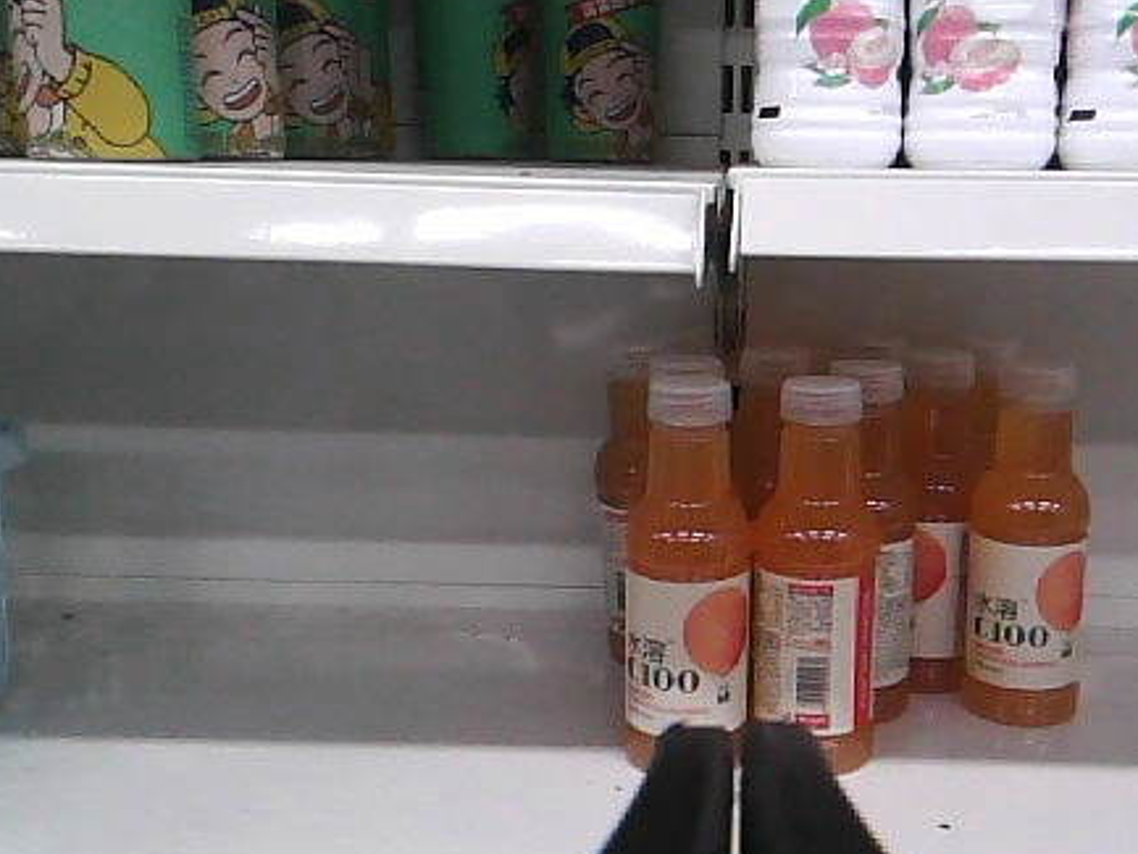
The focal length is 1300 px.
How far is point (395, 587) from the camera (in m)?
0.87
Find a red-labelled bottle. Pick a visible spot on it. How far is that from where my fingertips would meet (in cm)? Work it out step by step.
Where the fingertips would meet: at (727, 821), depth ≈ 12.0 cm
Red-labelled bottle: at (1028, 555), depth ≈ 68.6 cm
Forward = object depth - fingertip depth = 68.6 - 12.0 = 56.6 cm
Right of the fingertips ≈ 16.0 cm
Down from the fingertips ≈ 0.0 cm
Straight-line distance = √(forward² + right² + down²) = √(56.6² + 16.0² + 0.0²) = 58.8 cm
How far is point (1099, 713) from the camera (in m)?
0.73
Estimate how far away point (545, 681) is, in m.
0.76
